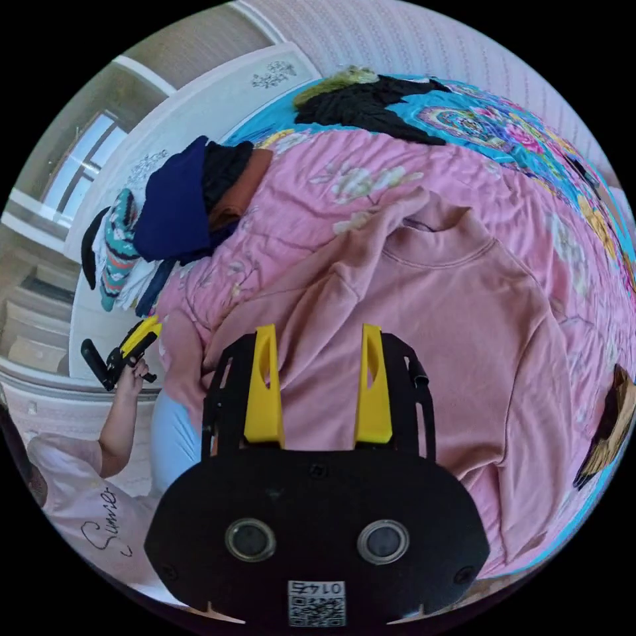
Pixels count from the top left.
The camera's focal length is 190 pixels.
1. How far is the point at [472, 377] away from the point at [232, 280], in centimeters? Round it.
Around 45 cm, point to point.
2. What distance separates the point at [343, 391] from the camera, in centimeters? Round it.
Maybe 24 cm.
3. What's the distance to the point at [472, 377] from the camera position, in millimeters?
190 mm.
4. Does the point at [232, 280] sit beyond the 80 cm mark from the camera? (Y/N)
N
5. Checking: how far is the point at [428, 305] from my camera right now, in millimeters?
232 mm or so.
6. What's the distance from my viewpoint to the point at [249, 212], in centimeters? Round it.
Roughly 39 cm.
